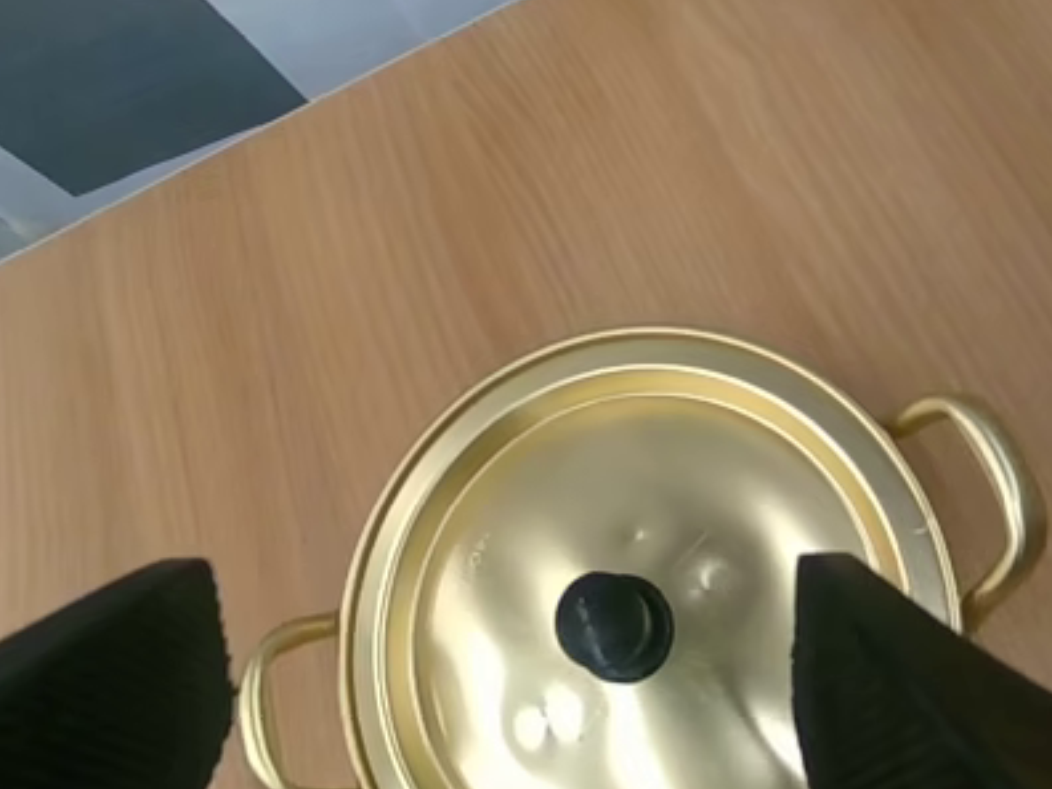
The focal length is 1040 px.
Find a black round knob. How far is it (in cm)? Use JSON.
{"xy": [614, 614], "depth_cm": 25.8}
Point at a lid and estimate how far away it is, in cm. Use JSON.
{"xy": [614, 745], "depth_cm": 27.4}
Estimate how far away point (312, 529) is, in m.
0.396
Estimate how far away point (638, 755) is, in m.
0.272
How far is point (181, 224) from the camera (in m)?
0.470
